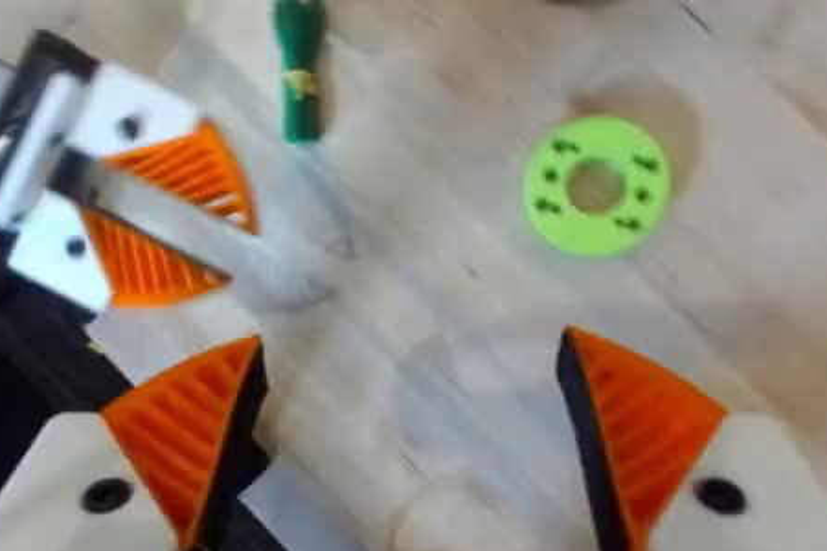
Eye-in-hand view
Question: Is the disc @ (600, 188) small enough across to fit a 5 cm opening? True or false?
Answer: false

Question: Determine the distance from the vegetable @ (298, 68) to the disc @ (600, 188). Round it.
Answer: They're about 22 cm apart.

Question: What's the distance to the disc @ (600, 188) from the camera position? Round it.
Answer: Depth: 44 cm.

